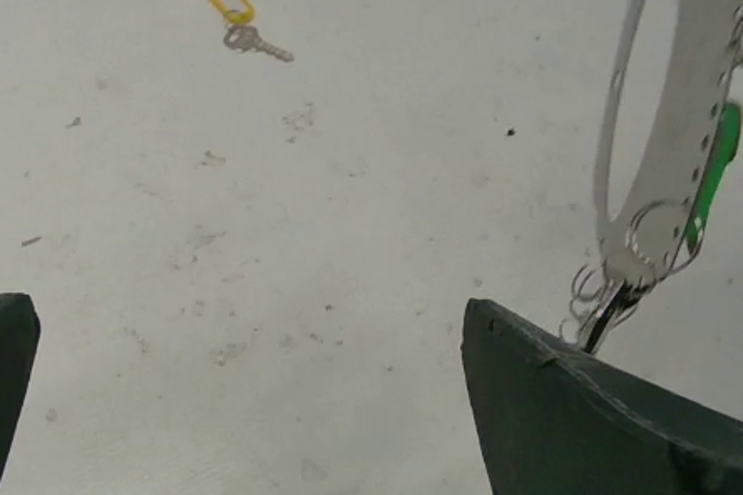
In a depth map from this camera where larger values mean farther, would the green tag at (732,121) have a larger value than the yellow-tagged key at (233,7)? No.
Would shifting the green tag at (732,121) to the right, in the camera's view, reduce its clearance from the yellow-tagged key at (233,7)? No.
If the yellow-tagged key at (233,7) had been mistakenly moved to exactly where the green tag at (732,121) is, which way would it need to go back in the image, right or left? Left.
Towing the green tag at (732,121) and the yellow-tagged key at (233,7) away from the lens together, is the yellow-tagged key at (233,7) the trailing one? No.
